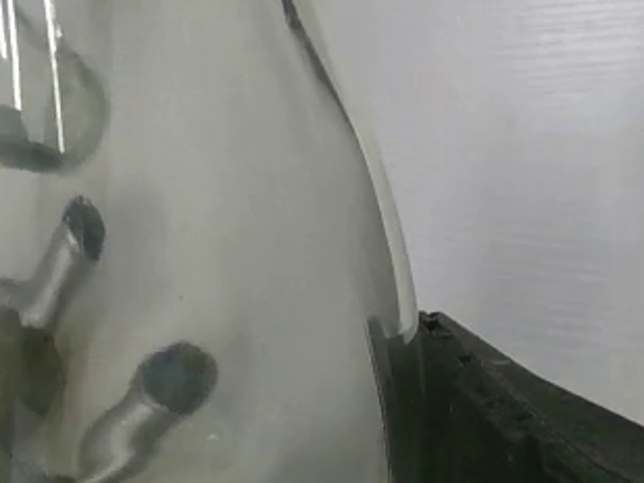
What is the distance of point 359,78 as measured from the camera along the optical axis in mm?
372

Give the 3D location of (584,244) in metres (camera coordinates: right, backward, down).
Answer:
(0.099, -0.326, 0.001)

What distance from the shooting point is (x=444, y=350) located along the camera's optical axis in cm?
12.6

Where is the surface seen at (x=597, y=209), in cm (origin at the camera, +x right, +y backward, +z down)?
(10.3, -32.5, -1.2)

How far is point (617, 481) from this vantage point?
78mm

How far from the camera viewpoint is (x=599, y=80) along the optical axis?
32.9cm

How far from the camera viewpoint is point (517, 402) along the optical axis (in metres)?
0.102

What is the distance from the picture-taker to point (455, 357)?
0.122 meters

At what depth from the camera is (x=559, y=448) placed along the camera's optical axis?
0.290ft

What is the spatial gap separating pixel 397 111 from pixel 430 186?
37 mm

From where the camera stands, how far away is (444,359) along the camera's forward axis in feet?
0.407

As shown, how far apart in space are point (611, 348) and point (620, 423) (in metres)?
0.232

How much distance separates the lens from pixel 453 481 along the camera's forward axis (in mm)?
120

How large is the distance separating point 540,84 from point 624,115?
0.111ft

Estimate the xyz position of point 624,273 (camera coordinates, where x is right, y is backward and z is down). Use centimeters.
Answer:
(11.1, -31.9, 1.2)
